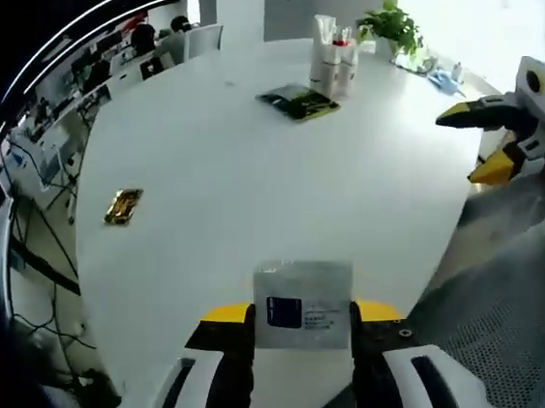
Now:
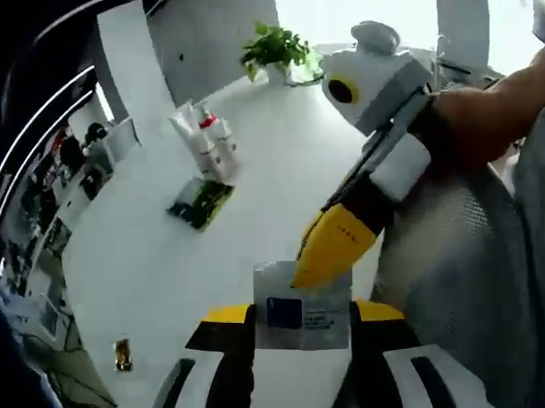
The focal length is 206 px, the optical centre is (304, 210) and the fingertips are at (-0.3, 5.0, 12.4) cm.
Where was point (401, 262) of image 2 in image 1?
[470, 241]
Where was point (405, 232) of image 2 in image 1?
[484, 214]
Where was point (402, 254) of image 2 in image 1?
[472, 234]
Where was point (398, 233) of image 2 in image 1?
[479, 212]
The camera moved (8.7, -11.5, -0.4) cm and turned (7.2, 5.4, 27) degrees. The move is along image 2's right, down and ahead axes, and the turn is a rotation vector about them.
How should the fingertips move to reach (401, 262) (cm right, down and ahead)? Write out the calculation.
Match in image 1: (470, 241)
Lens distortion: too large to triangulate
Estimated depth ~ 24.1 cm
Right of the camera ~ 12.6 cm
Down from the camera ~ 6.7 cm
Offset = (right, down, depth) - fingertips = (12.6, 6.7, 24.1) - (-0.3, 5.0, 12.4) = (12.9, 1.7, 11.7) cm
Would closing now pinch that exact spot? no
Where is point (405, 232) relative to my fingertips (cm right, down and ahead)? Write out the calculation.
Match in image 1: (484, 214)
Lens distortion: too large to triangulate
Estimated depth ~ 26.1 cm
Right of the camera ~ 13.9 cm
Down from the camera ~ 3.0 cm
Offset = (right, down, depth) - fingertips = (13.9, 3.0, 26.1) - (-0.3, 5.0, 12.4) = (14.2, -2.0, 13.7) cm
Would closing now pinch that exact spot? no
